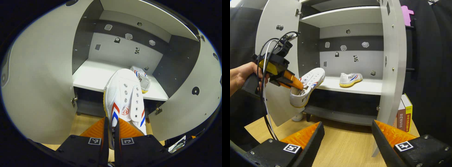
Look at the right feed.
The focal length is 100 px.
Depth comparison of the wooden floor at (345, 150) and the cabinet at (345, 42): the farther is the cabinet.
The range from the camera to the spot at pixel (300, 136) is 10.3 centimeters.
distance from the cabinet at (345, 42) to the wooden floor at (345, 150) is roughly 82.5 centimeters
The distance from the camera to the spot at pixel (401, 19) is 11.1 centimeters.
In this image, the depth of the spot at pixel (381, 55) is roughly 65.4 centimeters.
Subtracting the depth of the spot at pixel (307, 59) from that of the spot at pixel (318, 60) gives 14.1 centimeters.
